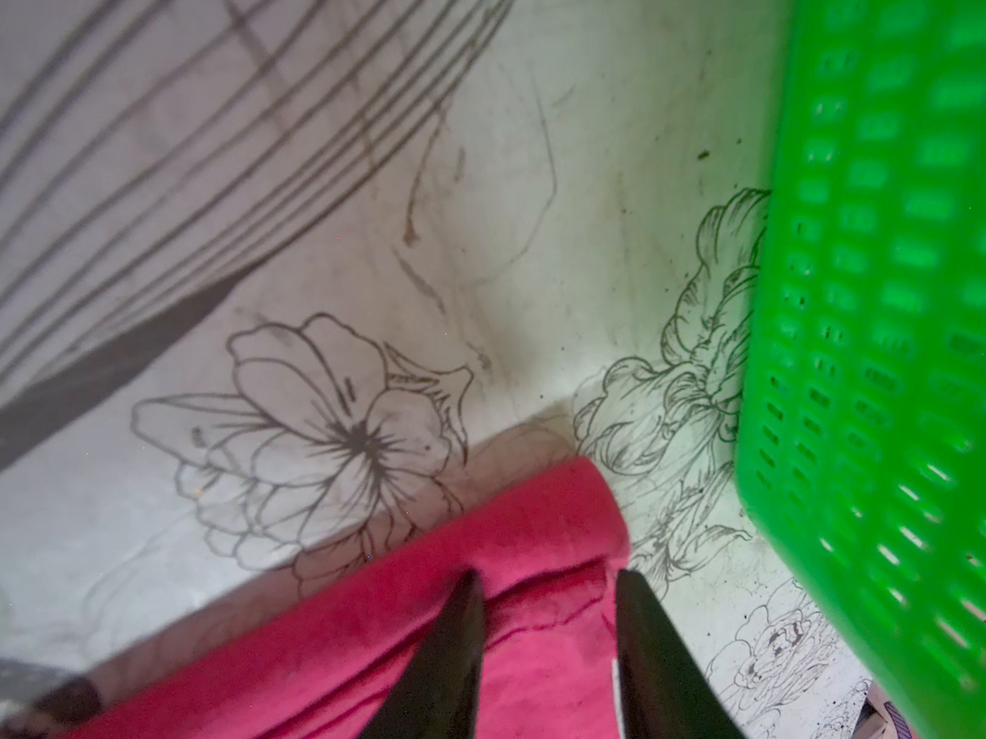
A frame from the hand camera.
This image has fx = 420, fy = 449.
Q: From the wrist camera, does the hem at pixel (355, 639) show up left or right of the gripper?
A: left
